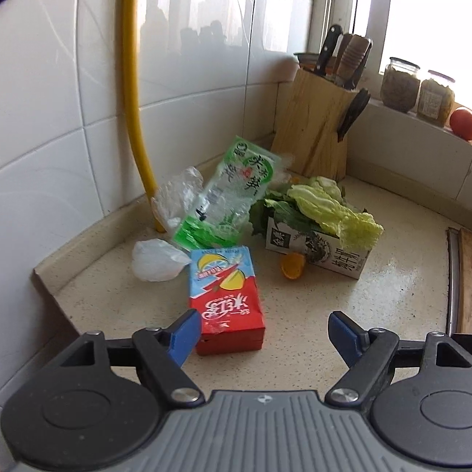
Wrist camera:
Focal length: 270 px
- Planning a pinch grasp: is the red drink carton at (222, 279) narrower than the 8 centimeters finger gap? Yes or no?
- yes
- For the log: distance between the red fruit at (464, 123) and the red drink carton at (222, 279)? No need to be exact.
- 53 centimeters
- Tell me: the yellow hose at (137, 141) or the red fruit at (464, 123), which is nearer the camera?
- the yellow hose
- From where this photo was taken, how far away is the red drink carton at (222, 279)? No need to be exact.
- 25 centimeters
